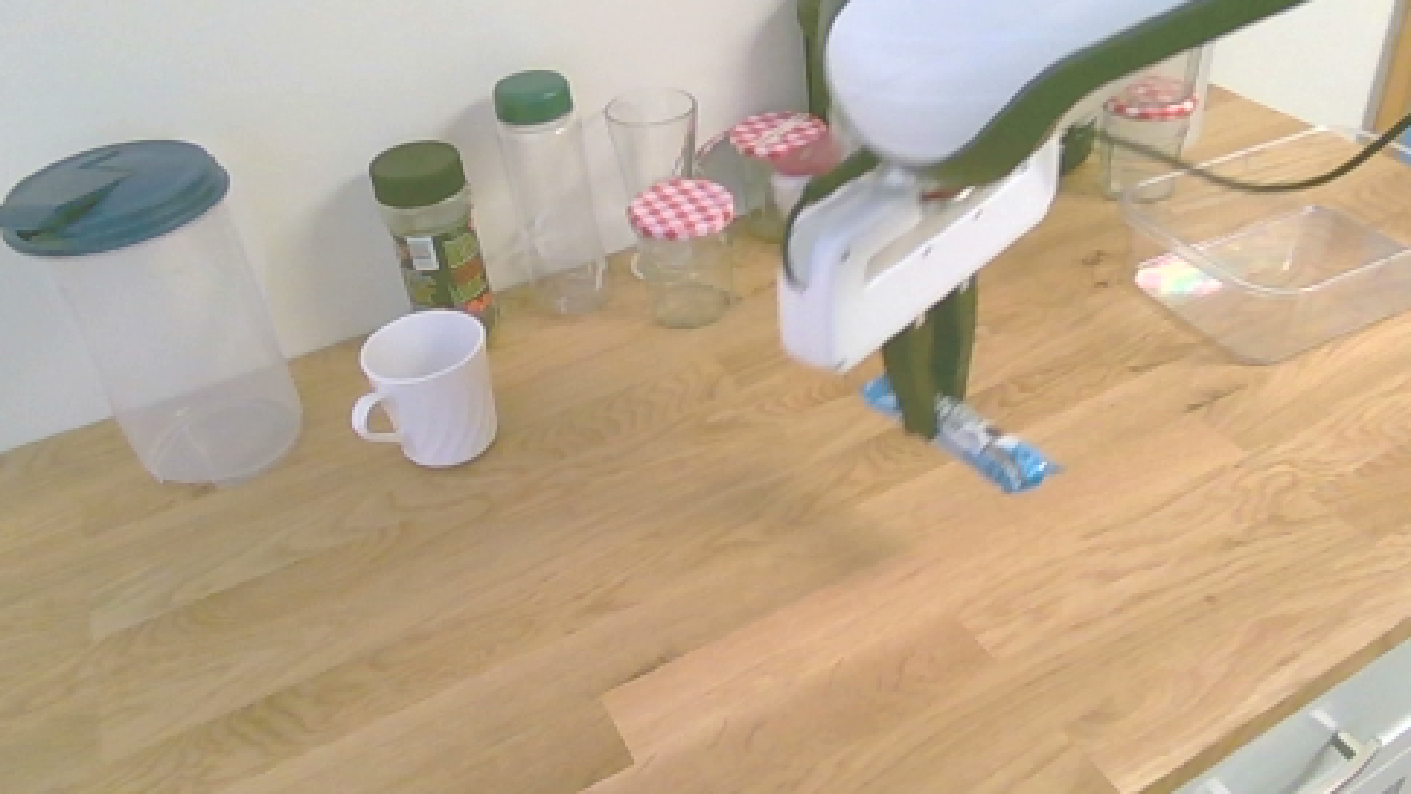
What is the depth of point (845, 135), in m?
0.55
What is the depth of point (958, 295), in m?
0.62
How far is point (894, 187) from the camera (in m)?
0.54
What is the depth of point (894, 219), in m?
0.54
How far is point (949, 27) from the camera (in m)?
0.37
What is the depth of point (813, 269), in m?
0.53
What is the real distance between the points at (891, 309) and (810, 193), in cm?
8.2
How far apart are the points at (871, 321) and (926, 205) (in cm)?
6.3
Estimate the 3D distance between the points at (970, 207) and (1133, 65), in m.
0.24
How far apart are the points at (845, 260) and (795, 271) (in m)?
0.02
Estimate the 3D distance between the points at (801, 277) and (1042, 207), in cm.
18.7
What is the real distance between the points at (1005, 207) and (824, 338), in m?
0.14
